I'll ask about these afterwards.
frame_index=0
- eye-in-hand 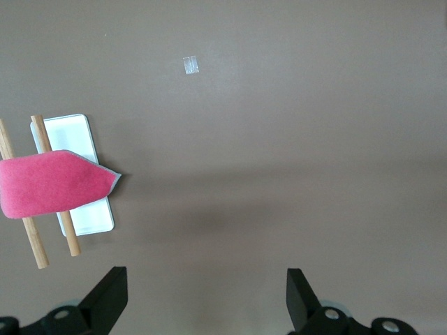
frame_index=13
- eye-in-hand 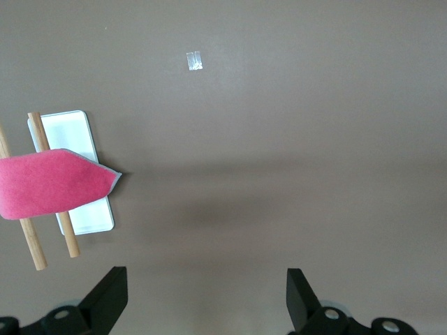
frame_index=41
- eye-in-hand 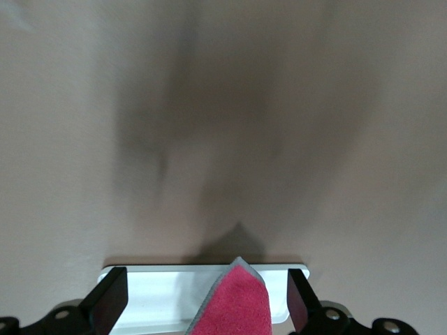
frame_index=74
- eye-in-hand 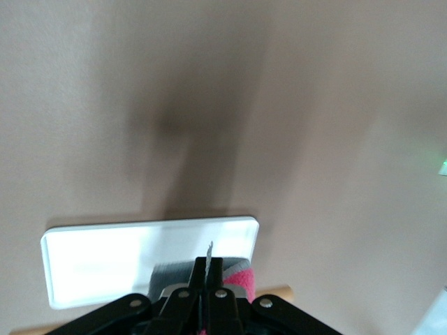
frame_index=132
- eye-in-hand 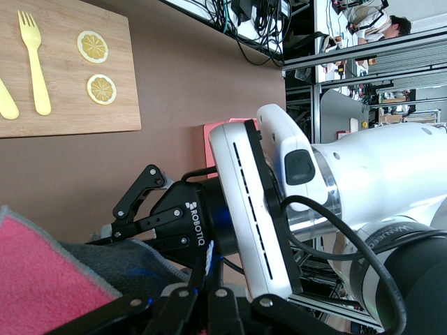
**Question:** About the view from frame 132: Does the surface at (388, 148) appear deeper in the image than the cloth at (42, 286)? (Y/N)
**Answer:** Y

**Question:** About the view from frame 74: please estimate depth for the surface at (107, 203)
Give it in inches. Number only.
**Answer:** 10.9

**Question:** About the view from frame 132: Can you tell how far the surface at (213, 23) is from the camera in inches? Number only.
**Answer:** 32.9

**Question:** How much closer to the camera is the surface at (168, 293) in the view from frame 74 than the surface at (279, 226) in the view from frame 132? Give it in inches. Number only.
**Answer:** 3.0

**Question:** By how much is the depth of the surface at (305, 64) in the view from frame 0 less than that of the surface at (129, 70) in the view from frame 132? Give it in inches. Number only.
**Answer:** 3.3

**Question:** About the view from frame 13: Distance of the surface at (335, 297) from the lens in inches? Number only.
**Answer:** 23.8

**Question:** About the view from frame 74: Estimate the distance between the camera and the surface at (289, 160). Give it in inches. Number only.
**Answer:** 13.0

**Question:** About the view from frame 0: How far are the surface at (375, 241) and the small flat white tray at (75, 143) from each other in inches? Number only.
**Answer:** 25.8

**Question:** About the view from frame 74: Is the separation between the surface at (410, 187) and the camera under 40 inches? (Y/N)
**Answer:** Y

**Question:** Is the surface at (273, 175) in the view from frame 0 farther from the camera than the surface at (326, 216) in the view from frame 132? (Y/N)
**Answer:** Y

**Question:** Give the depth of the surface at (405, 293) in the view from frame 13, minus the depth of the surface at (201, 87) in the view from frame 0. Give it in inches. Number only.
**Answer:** 3.8

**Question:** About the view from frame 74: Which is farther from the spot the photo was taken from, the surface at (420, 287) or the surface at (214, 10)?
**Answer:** surface at (420, 287)

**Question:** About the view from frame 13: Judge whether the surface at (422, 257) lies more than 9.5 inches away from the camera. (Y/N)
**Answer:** Y

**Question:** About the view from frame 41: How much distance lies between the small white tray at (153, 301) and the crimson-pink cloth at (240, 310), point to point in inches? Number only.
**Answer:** 4.7

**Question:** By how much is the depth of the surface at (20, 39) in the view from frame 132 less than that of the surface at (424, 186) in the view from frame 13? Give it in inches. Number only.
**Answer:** 4.9

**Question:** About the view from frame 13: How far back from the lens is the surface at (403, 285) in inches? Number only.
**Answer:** 23.7

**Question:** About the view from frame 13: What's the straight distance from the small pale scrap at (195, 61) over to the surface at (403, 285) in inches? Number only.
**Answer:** 25.7

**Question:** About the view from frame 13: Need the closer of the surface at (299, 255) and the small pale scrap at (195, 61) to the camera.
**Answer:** small pale scrap at (195, 61)

